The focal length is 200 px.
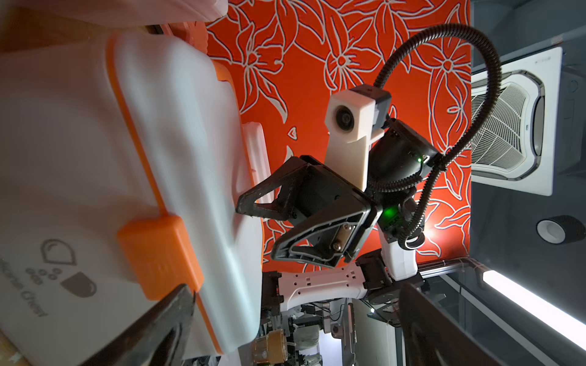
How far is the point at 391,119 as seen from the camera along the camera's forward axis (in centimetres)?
22.4

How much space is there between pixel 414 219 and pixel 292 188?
6.20 inches

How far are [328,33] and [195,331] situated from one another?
2.559 ft

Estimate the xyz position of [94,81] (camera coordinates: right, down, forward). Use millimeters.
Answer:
(-94, -42, 95)

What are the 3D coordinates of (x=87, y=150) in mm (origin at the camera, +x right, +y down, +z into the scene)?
(-106, -13, 104)

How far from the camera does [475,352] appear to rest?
0.195ft

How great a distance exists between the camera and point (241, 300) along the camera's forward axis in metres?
0.15

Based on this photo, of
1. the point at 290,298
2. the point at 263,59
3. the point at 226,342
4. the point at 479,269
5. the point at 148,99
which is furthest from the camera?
the point at 479,269

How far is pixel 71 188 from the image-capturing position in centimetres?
10.8

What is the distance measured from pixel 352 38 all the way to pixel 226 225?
29.64 inches

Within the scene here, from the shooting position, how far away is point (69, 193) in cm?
10.9

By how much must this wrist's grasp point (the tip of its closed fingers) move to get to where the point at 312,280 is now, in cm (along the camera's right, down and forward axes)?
(3.5, 15.9, 35.1)

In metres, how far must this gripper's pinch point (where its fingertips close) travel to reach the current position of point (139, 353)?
0.06

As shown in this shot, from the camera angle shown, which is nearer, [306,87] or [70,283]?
[70,283]

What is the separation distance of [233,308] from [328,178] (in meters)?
0.12

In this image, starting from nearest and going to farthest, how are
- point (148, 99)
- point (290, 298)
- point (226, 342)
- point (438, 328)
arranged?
point (438, 328), point (148, 99), point (226, 342), point (290, 298)

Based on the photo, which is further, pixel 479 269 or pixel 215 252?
pixel 479 269

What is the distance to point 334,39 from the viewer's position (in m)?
0.68

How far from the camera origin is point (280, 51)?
2.200 ft

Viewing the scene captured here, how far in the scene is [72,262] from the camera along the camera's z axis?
0.12 meters

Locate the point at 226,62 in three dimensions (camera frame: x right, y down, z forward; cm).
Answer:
(-22.6, -34.8, 66.2)

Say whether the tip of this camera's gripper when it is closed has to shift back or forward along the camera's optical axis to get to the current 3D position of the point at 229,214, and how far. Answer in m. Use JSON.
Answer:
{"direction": "forward", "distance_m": 0.050}

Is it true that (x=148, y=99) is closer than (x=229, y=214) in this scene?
Yes

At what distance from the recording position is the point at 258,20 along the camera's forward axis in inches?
25.65

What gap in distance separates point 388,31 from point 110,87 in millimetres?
826

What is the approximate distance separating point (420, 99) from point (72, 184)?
876 mm

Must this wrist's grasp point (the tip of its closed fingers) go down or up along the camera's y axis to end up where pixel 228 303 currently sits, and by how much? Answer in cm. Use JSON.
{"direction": "down", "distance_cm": 3.2}
